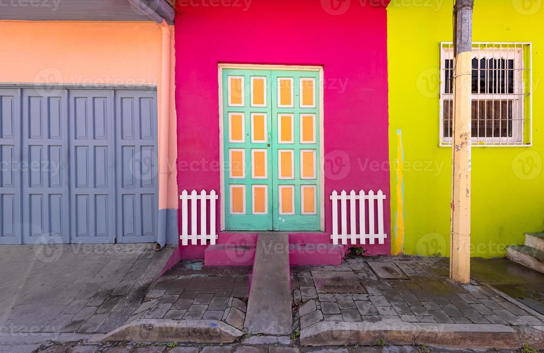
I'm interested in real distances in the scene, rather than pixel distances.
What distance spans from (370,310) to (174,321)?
6.87 feet

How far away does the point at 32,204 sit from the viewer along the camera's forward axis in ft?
13.7

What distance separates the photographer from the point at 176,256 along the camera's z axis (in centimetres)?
394

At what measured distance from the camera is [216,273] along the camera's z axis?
3674 mm

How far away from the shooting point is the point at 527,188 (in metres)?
4.30

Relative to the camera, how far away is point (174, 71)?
4.09 metres

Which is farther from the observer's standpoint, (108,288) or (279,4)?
(279,4)

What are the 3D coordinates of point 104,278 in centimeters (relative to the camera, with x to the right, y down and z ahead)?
(-227, 138, 340)

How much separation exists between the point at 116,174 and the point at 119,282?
1741mm

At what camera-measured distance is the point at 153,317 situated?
2648mm

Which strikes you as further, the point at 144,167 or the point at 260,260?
the point at 144,167

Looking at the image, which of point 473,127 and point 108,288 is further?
point 473,127

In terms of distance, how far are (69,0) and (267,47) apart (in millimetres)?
2873

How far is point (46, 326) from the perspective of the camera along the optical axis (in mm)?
2648

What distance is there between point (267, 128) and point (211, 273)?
243cm

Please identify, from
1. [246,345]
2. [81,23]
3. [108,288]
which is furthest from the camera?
[81,23]

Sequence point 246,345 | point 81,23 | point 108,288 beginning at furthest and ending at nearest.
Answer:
1. point 81,23
2. point 108,288
3. point 246,345

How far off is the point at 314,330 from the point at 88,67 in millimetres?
4949

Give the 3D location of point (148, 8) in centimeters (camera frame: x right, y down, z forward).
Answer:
(-174, -237, 355)

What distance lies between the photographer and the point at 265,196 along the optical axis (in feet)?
14.0

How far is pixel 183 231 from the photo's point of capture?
405 cm

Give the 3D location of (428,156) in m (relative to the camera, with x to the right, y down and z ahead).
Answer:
(2.64, -0.34, 4.25)

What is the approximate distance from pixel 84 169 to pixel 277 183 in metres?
3.22
